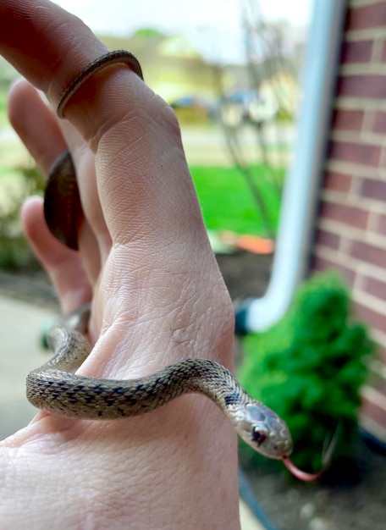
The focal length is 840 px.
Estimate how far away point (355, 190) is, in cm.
211.4
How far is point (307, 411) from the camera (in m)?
1.85
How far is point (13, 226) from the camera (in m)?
2.92
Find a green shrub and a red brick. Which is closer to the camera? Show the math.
Green shrub: pixel (312, 369), depth ≈ 187.4 cm
Red brick: pixel (355, 152), depth ≈ 211.2 cm
Comparison: 187.4 < 211.2
Closer to the camera: green shrub
